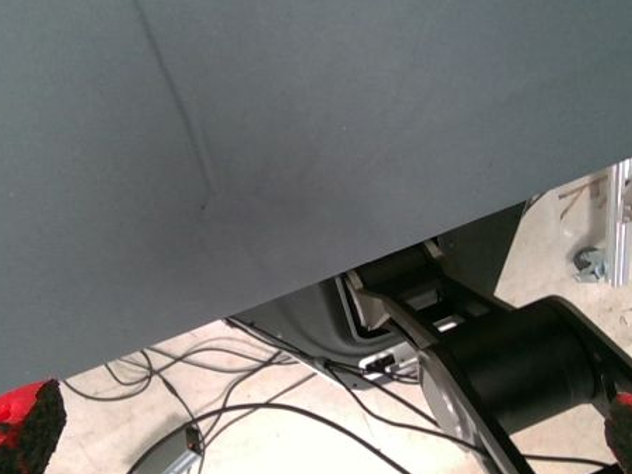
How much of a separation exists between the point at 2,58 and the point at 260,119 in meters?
0.113

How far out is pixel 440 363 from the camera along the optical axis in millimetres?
590

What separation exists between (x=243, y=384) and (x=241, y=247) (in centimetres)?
126.7

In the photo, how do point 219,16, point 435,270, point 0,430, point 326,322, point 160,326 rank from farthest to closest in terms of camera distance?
point 326,322
point 435,270
point 160,326
point 219,16
point 0,430

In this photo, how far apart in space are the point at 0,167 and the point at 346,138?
0.163m

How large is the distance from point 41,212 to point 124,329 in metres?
0.076

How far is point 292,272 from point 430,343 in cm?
41.4

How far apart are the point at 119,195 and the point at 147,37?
7.3cm

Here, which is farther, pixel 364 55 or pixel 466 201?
pixel 466 201

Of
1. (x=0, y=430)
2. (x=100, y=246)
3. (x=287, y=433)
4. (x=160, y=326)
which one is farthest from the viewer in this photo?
(x=287, y=433)

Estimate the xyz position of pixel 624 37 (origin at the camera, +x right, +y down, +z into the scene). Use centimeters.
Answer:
(16.4, -10.6, 30.8)

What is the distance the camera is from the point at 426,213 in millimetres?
315

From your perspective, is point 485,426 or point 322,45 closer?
point 322,45

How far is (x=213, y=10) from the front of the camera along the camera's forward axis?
0.243m

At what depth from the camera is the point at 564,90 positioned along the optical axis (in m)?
0.310

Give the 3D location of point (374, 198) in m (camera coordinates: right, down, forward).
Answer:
(0.031, -0.021, 0.302)

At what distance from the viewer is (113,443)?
1469 millimetres

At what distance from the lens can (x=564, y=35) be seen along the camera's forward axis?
0.976 feet

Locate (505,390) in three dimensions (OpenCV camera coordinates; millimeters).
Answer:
(197, 160, 572)

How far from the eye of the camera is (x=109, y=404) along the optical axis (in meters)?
1.417

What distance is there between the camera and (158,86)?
0.814 feet

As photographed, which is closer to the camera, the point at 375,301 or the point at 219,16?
the point at 219,16

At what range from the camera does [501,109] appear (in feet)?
0.996
